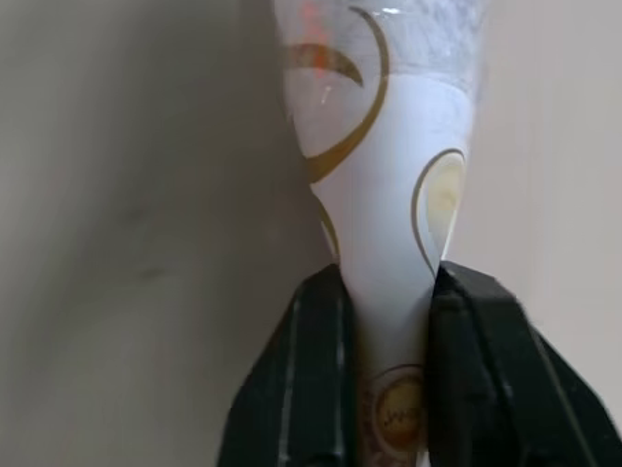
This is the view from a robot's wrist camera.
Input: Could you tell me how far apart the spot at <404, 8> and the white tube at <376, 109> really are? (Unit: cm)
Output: 2 cm
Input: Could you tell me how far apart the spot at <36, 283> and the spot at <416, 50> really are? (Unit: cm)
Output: 8 cm
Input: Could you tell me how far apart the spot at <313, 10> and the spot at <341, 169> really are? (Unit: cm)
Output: 3 cm
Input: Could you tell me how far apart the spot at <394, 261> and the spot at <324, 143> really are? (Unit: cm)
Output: 2 cm
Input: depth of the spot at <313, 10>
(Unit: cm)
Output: 8 cm
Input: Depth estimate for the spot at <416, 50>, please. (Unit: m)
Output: 0.08 m
